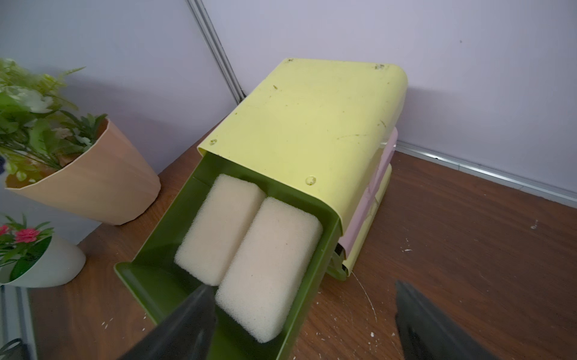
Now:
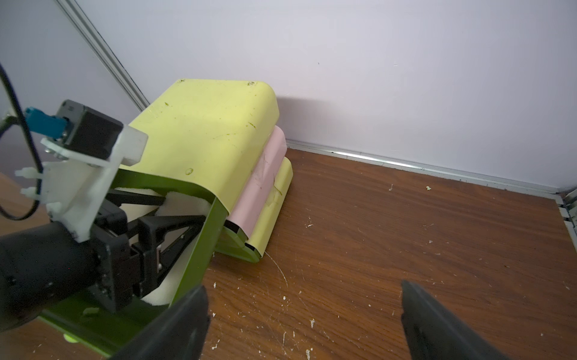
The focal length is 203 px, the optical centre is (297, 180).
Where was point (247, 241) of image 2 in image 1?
[343, 262]
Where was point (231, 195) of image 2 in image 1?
[350, 214]
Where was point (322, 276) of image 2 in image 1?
hidden
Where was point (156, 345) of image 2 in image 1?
on the gripper
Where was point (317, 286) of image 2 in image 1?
hidden
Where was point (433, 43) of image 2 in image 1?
out of view
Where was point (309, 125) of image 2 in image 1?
[424, 124]
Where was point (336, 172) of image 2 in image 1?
[446, 187]
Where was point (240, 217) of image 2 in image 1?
[347, 237]
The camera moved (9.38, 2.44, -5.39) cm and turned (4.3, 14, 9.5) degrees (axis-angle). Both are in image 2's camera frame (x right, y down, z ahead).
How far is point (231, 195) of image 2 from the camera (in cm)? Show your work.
Match in image 1: (350, 214)
Lens distortion: small
With the camera's turn undone = (350, 214) rotated by (-4.3, -14, -9.5) degrees = (306, 223)
Disparity in x = 306 - 231 = 75 px
Pixels from centre = 306 - 297 = 9 px
Depth = (focal length * move right - pixels from centre * move ahead) / disparity = (203 * 9.38 - 9 * (-5.39)) / 75 = (1904.14 - (-48.51)) / 75 = 1952.65 / 75 = 26.0 cm
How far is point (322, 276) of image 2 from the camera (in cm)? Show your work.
Match in image 1: hidden, so can't triangulate
Depth ≈ 37.0 cm
